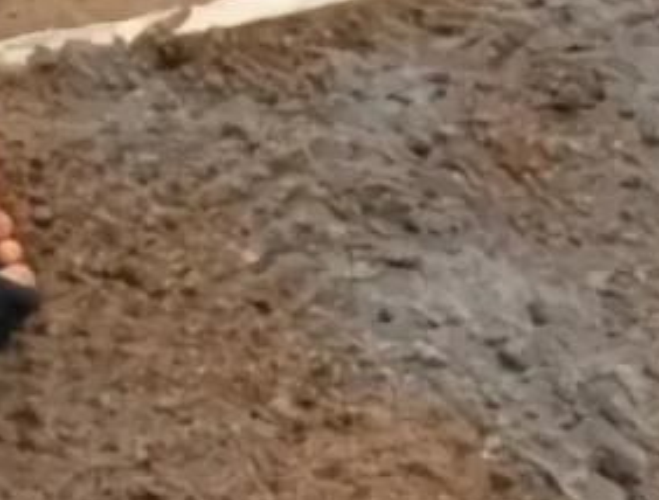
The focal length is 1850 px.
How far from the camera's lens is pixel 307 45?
2.00 m

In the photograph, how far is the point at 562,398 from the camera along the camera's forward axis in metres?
1.78

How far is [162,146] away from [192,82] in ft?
0.32

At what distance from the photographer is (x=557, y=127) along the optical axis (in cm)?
201

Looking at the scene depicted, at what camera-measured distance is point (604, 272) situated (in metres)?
1.89

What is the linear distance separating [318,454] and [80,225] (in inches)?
13.1

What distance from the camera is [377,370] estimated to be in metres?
1.76

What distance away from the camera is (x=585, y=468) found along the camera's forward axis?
1.73m

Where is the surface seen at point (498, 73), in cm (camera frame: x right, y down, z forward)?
(18, -19, 203)

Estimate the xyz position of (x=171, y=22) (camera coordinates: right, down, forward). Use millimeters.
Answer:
(-168, -243, 1964)

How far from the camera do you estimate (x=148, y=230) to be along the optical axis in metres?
1.81

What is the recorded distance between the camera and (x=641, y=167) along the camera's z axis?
1.99 metres

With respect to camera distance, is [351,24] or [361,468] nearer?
[361,468]

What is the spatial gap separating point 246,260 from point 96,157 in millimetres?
186

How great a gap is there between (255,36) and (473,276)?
0.37 m

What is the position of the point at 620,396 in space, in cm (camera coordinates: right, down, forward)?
(28, 14, 178)

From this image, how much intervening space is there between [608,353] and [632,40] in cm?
44

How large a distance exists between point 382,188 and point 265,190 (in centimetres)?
12

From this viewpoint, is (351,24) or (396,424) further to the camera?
(351,24)

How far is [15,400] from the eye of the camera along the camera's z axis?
65.7 inches

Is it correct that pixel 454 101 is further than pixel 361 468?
Yes
